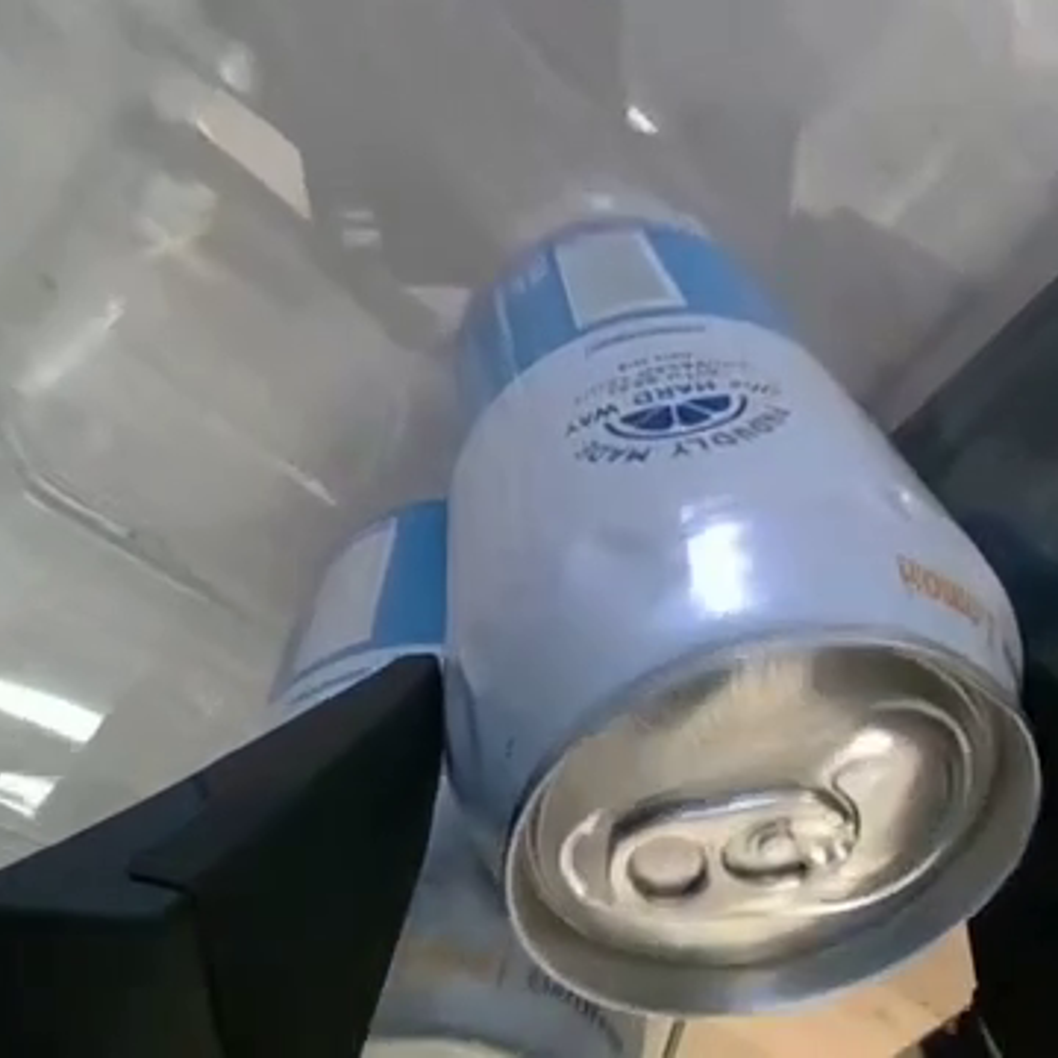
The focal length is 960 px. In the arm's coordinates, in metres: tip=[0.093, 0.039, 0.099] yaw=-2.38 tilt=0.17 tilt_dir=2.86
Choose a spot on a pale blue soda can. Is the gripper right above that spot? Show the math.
Pale blue soda can: pixel (706, 559)
Spot straight below the gripper: (739, 694)
Error right in the picture ≈ -0.007 m
Error up in the picture ≈ 0.025 m
Picture right, in the arm's axes = (cos(yaw), sin(yaw)) = (cos(-2.38), sin(-2.38)) = (-0.724, -0.690)
Picture up, in the arm's axes = (-sin(yaw), cos(yaw)) = (0.690, -0.724)
Move = error right * picture right + error up * picture up = -0.007 * (-0.724, -0.690) + 0.025 * (0.690, -0.724) = (0.022, -0.013) m
Goal = tip + move = (0.093, 0.039) + (0.022, -0.013) = (0.115, 0.026) m
Distance to move = sqrt(0.022^2 + (-0.013)^2) = 0.026 m
Lined up (within 0.02 m)? 0.026 >= 0.02, so no
